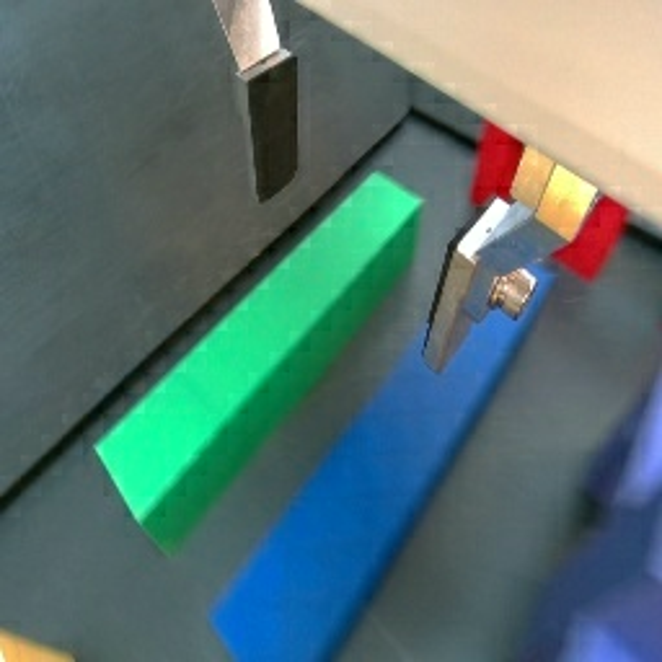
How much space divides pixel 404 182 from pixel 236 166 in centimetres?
13.0

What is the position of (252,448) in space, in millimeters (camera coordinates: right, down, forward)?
(-36, 44, 208)

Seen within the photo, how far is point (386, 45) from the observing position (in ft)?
0.232

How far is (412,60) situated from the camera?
0.069 meters

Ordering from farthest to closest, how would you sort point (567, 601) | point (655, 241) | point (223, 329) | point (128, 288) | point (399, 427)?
point (655, 241), point (128, 288), point (223, 329), point (399, 427), point (567, 601)

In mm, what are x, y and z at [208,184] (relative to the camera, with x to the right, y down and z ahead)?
(-72, -70, 254)

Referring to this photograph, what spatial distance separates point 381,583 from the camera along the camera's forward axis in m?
0.179

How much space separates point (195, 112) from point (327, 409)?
160 mm

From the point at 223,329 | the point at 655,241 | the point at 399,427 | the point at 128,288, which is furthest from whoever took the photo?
the point at 655,241

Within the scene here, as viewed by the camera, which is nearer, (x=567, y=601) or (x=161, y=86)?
(x=567, y=601)

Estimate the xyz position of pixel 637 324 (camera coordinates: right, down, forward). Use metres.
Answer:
(0.189, -0.004, 0.240)

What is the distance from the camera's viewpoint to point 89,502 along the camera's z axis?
20.4 centimetres

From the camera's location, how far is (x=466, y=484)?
0.654 ft

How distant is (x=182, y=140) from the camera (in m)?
0.245

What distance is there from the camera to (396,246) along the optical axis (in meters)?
0.245

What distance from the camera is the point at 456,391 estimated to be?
0.181 m

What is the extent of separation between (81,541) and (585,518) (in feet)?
0.791

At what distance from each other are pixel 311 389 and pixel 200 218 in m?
0.106

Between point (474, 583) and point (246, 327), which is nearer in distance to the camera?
point (474, 583)

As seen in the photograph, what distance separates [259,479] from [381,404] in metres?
0.071

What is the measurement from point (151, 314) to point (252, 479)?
9.5 centimetres

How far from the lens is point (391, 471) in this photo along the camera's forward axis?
165mm
